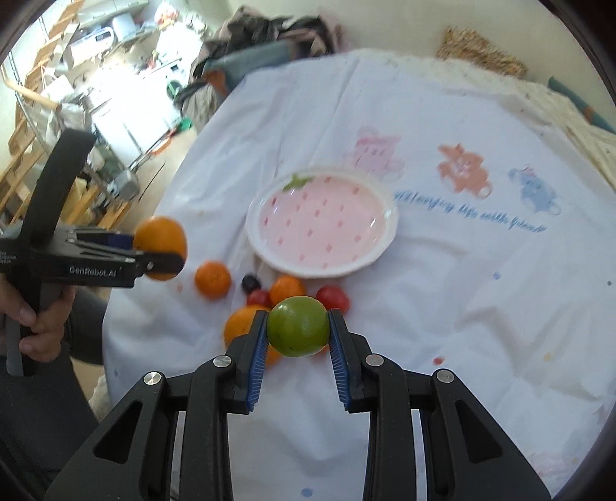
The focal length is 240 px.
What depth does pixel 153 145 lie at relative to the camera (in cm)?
202.9

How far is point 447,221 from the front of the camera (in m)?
0.272

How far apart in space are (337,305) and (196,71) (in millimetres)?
894

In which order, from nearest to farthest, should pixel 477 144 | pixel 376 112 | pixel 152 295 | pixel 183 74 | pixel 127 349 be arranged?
pixel 127 349 → pixel 152 295 → pixel 477 144 → pixel 376 112 → pixel 183 74

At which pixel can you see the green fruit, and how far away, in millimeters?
[298, 326], 102 millimeters

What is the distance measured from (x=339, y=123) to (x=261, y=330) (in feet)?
1.546

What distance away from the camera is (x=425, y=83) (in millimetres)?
535

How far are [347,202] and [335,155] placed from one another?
0.387 ft

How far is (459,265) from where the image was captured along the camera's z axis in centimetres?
23.5

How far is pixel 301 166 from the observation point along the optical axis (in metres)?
0.387

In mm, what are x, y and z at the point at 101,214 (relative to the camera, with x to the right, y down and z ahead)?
(-1620, -348, 1427)

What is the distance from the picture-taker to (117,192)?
4.783ft

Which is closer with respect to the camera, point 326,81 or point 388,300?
point 388,300

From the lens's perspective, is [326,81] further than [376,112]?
Yes

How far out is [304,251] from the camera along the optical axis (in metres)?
0.298

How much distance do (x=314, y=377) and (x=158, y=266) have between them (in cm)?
17.0

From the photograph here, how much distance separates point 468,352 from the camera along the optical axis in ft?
0.594

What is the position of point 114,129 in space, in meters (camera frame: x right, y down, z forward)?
(-1.798, -1.237, 1.530)
